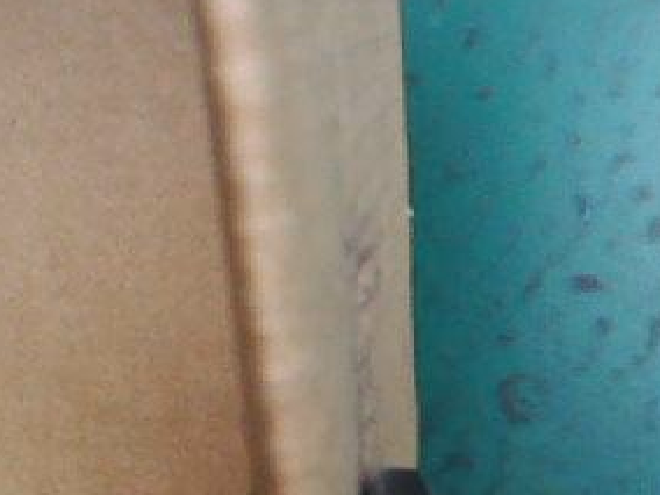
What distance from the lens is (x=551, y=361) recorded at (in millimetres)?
211

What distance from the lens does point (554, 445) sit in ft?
0.68

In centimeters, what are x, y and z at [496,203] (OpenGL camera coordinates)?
(3.2, 0.8, -21.9)

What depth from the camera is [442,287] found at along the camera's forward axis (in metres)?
0.22

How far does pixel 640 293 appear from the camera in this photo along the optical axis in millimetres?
208

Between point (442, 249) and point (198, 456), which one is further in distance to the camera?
point (442, 249)

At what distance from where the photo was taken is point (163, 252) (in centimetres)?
17.3

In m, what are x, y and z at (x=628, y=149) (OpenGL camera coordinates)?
(0.055, 0.018, -0.213)

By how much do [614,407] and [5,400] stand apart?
105 mm

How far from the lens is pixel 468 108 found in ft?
0.74

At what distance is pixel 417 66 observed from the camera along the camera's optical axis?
0.23m

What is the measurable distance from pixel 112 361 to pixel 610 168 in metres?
0.10

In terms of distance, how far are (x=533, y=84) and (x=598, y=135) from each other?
0.053ft

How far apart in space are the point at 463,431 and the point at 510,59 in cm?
7.2

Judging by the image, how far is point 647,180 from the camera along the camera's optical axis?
21.1 cm

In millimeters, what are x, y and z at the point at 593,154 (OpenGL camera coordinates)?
(49, 17, -215)

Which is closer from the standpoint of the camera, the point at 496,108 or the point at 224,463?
the point at 224,463

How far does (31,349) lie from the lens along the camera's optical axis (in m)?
0.18

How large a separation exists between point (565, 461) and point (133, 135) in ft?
0.32
